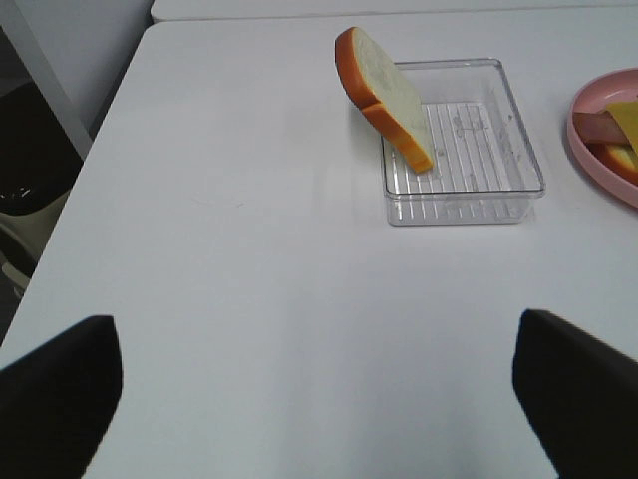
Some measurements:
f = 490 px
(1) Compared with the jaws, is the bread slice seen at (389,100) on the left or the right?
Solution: Should be right.
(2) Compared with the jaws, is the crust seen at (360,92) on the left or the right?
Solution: Should be right.
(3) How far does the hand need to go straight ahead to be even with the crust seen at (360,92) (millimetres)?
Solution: Roughly 329mm.
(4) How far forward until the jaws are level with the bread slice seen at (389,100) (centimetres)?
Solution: Something like 35.4cm.
